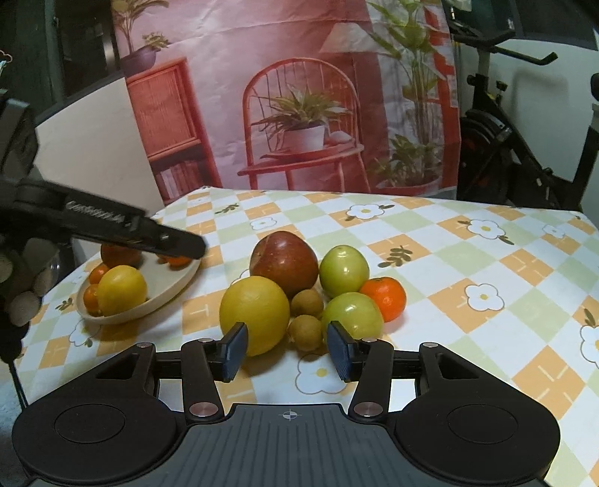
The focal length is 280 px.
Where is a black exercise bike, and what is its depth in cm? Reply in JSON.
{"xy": [489, 176], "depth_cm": 97.6}
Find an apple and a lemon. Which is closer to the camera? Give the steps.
Apple: at (281, 257), depth: about 23.8 cm
Lemon: at (257, 301), depth: about 19.9 cm
Compare the depths: 19.9 < 23.8
Answer: lemon
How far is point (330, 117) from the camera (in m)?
0.87
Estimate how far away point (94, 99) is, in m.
0.85
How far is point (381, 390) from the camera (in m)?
0.07
